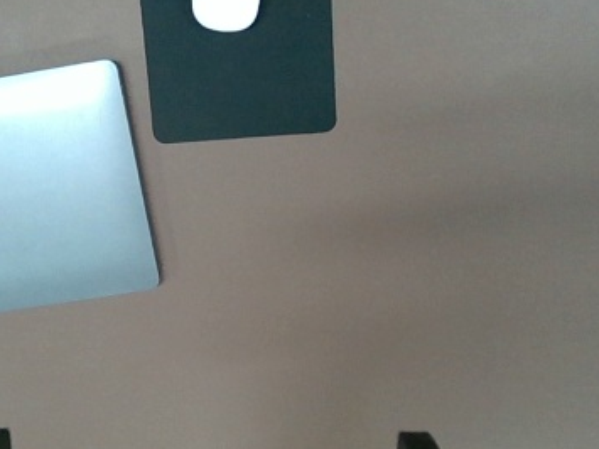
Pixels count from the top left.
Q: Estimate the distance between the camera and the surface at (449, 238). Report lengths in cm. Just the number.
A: 63.0
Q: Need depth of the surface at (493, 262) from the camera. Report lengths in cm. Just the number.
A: 63.9
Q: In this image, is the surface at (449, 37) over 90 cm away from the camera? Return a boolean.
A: False
